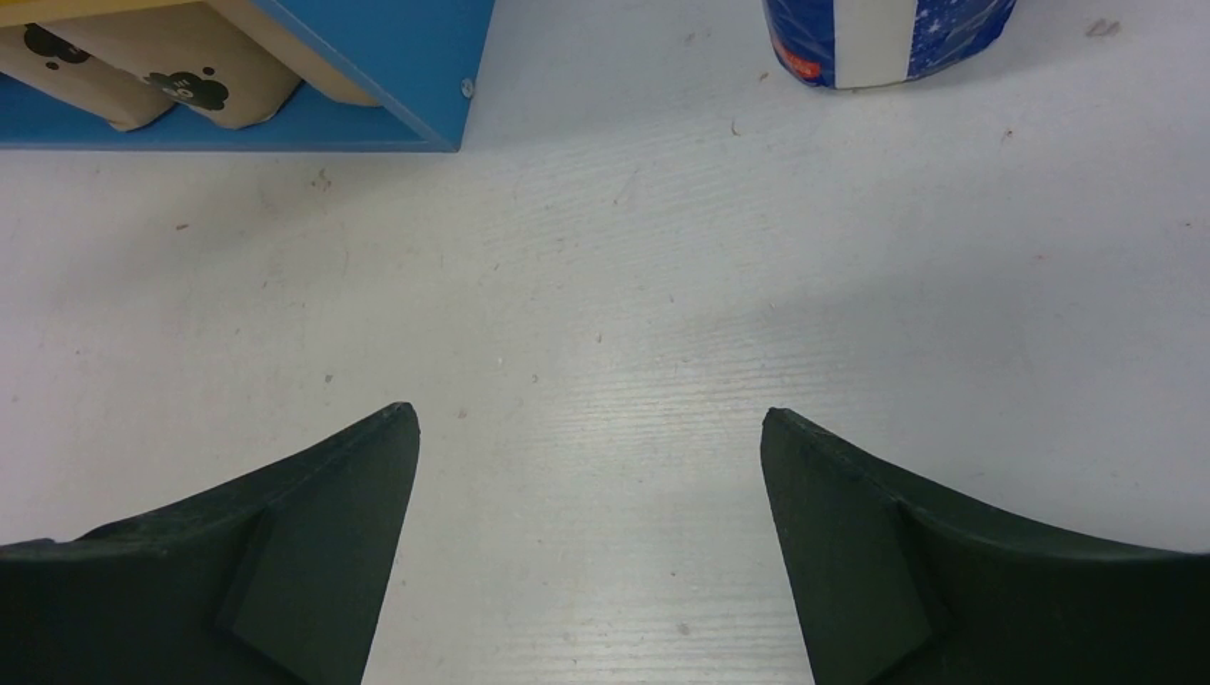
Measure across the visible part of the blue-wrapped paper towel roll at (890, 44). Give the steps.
Physical size ~ 8.7 cm
Opposite edges: (774, 44), (989, 44)
Apparent size = 989 - 774 = 215 px
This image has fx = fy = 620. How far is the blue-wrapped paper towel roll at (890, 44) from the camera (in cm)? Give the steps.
Depth = focal length * physical size / apparent size = 620 * 8.7 / 215 = 25.1 cm
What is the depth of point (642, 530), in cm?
27.1
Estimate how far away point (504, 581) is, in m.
0.29
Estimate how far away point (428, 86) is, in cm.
31.9
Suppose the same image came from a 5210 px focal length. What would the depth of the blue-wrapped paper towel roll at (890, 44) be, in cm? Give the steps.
Depth = focal length * physical size / apparent size = 5210 * 8.7 / 215 = 210.8 cm
